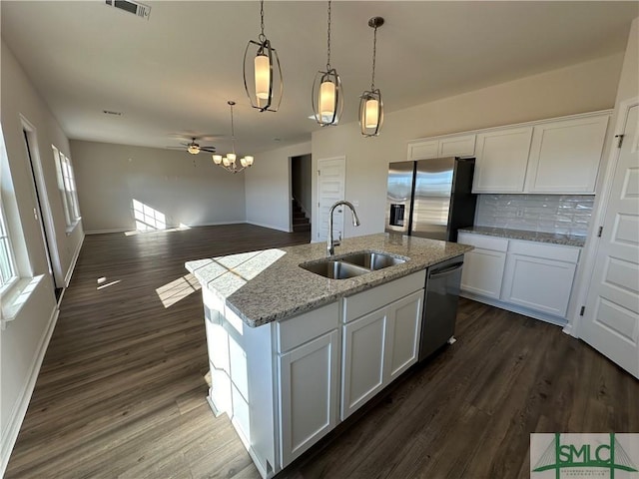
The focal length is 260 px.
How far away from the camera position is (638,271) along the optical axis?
2.00m

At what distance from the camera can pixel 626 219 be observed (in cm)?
210

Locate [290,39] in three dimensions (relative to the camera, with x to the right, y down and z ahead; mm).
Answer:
(-262, -1783, 2324)

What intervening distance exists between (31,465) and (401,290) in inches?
86.6

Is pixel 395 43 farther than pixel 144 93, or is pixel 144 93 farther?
pixel 144 93

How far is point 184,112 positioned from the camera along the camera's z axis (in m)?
4.49

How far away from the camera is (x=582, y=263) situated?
252cm

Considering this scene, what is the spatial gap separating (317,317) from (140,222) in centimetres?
939

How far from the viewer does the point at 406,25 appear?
2.13 m

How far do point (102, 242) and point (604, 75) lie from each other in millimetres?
9404

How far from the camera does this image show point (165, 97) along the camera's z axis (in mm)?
3771

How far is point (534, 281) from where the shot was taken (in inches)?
111

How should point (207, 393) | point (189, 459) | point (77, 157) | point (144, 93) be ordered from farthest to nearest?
point (77, 157)
point (144, 93)
point (207, 393)
point (189, 459)

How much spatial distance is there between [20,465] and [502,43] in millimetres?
4450

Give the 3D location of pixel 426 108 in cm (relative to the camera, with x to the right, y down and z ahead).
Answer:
(165, -202, 401)

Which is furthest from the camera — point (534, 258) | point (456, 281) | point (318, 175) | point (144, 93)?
point (318, 175)

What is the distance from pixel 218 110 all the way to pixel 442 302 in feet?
14.4

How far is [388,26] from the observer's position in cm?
214

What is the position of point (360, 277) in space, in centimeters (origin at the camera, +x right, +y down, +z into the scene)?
(23, 21, 146)

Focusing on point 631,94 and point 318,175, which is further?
point 318,175

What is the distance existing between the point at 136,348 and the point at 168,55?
9.28 feet

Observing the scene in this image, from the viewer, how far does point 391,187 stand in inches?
150

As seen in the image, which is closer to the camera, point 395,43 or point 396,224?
point 395,43
